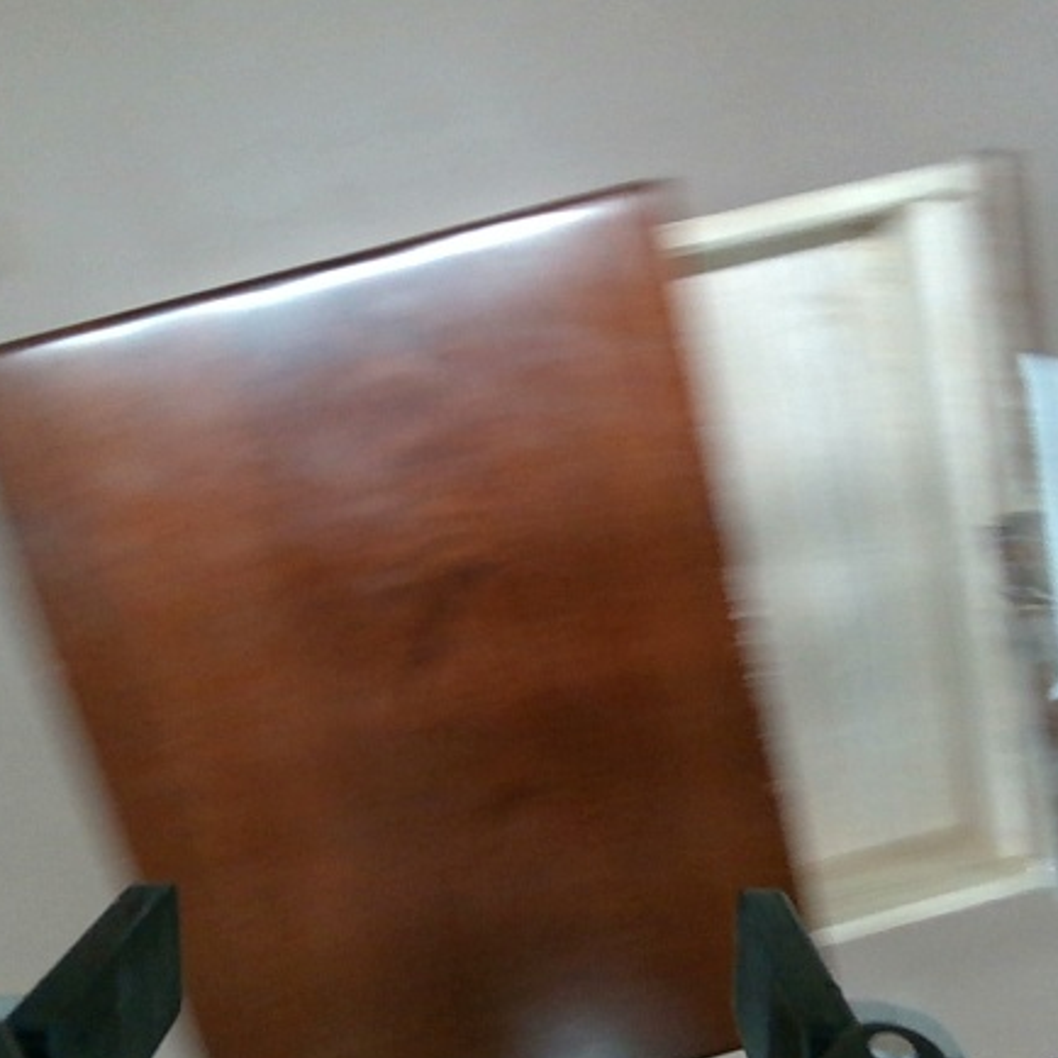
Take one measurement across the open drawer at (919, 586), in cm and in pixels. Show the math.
Actual span: about 33.2 cm
Endpoints: (844, 185), (980, 904)
Apparent span = sqrt((980 - 844)^2 + (904 - 185)^2) = 732 px
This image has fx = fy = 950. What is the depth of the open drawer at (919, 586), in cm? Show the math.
Distance from the camera = focal length * actual span / apparent span = 950 * 33.2 / 732 = 43.1 cm
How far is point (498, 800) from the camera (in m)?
0.36
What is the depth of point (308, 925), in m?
0.37
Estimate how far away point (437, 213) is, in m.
0.52
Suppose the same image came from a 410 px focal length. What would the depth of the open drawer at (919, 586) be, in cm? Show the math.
Distance from the camera = focal length * actual span / apparent span = 410 * 33.2 / 732 = 18.6 cm
